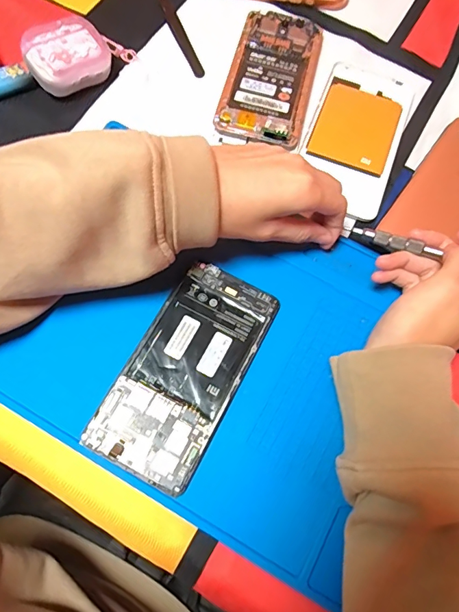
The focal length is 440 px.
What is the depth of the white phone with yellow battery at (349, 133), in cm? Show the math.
Edge pixels: (393, 79), (348, 217)
Actual size parallel to the image plane: about 12.2 cm
Size in the image = sqrt((393 - 348)^2 + (217 - 79)^2) = 145 px
Distance = focal length * actual size / size in the image = 440 * 12.2 / 145 = 37.0 cm
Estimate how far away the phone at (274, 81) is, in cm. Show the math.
Edge pixels: (283, 15), (253, 141)
Actual size parallel to the image plane: about 11.3 cm
Size in the image = sqrt((283 - 253)^2 + (141 - 15)^2) = 130 px
Distance = focal length * actual size / size in the image = 440 * 11.3 / 130 = 38.2 cm
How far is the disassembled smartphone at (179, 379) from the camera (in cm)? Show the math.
Edge pixels: (234, 277), (128, 472)
Actual size parallel to the image plane: about 15.1 cm
Size in the image = sqrt((234 - 128)^2 + (472 - 277)^2) = 222 px
Distance = focal length * actual size / size in the image = 440 * 15.1 / 222 = 29.9 cm
